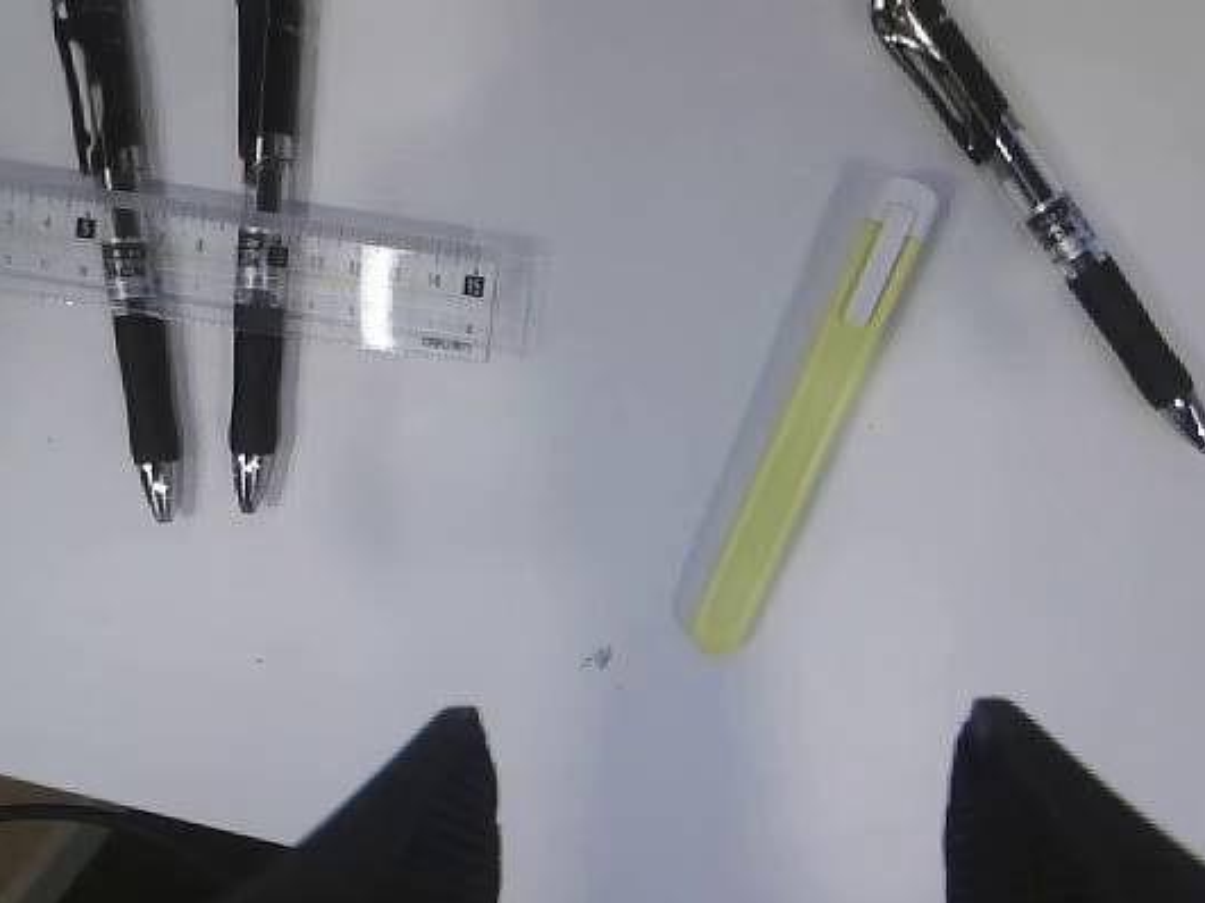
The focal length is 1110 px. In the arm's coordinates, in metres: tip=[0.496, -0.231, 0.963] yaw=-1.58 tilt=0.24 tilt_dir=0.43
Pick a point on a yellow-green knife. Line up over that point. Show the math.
Yellow-green knife: at (813, 432)
Going straight down, the gripper lands at: (766, 464)
Gap right in the picture: about 0.012 m
Gap up in the picture: about 0.008 m
Picture right, in the arm's axes = (cos(yaw), sin(yaw)) = (cos(-1.58), sin(-1.58)) = (-0.009, -1.000)
Picture up, in the arm's axes = (-sin(yaw), cos(yaw)) = (1.000, -0.009)
Move = gap right * picture right + gap up * picture up = 0.012 * (-0.009, -1.000) + 0.008 * (1.000, -0.009) = (0.008, -0.012) m
Goal = tip + move = (0.496, -0.231) + (0.008, -0.012) = (0.504, -0.243) m
Length of the move = sqrt(0.008^2 + (-0.012)^2) = 0.014 m
Lined up before the move (within 0.02 m)? 0.014 < 0.02, so yes
